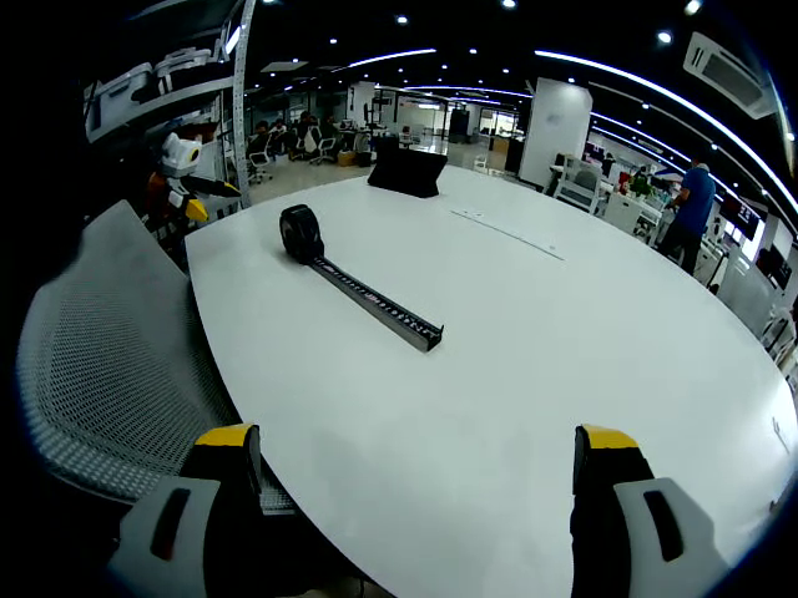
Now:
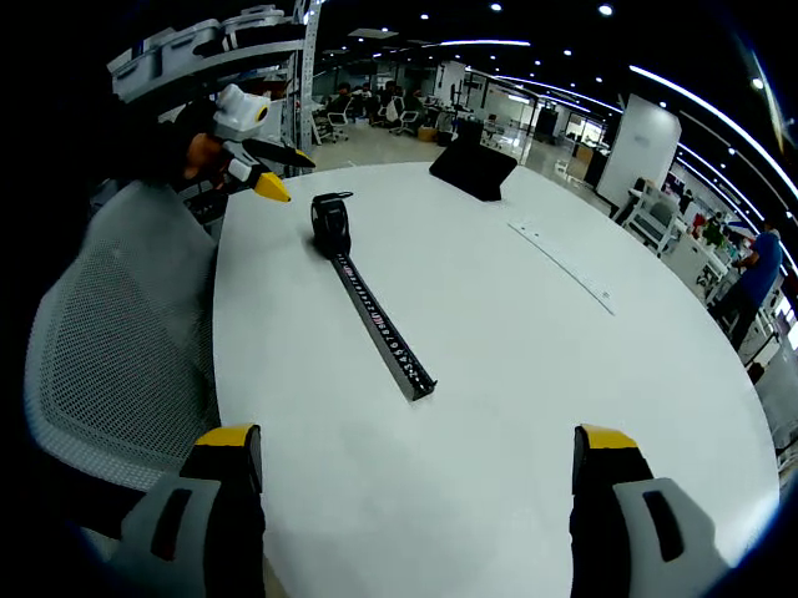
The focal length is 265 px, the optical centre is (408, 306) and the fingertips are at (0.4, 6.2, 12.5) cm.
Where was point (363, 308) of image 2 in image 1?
[353, 293]
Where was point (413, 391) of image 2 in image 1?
[426, 342]
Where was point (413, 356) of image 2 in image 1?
[414, 316]
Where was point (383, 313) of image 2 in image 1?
[374, 292]
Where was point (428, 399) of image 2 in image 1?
[439, 346]
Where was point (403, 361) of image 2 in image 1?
[407, 322]
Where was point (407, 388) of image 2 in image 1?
[417, 341]
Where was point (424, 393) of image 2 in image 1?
[435, 340]
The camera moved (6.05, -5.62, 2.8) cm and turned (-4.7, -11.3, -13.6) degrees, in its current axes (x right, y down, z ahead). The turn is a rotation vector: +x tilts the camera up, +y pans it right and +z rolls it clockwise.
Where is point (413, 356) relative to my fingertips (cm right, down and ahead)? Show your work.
In image 1: (414, 316)
Lens distortion: small
With the camera's turn undone = (414, 316) rotated by (4.7, 11.3, 13.6) degrees = (467, 302)
Parallax in x = 467 - 413 = 54 px
Pixels from centre = 467 - 408 = 59 px
Depth = (focal length * move right - pixels from centre * move ahead) / parallax = (265 * 6.05 - 59 * 2.8) / 54 = (1603.25 - 165.2) / 54 = 1438.05 / 54 = 26.6 cm
Right of the camera ~ 0.5 cm
Down from the camera ~ 5.2 cm
Offset = (right, down, depth) - fingertips = (0.5, 5.2, 26.6) - (0.4, 6.2, 12.5) = (0.1, -1.0, 14.1) cm
Between the fingers? no
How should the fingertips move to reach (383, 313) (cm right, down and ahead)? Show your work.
In image 1: (374, 292)
Lens distortion: small
With the camera's turn undone = (374, 292) rotated by (4.7, 11.3, 13.6) degrees = (433, 269)
Parallax in x = 433 - 383 = 50 px
Pixels from centre = 433 - 408 = 25 px
Depth = (focal length * move right - pixels from centre * move ahead) / parallax = (265 * 6.05 - 25 * 2.8) / 50 = (1603.25 - 70) / 50 = 1533.25 / 50 = 30.7 cm
Right of the camera = (x - centre x) * depth / focal length = (383 - 408) * 30.7 / 265 = -2.9 cm
Down from the camera = (y - centre y) * depth / focal length = (313 - 306) * 30.7 / 265 = 0.8 cm
Offset = (right, down, depth) - fingertips = (-2.9, 0.8, 30.7) - (0.4, 6.2, 12.5) = (-3.3, -5.4, 18.2) cm
Between the fingers? no
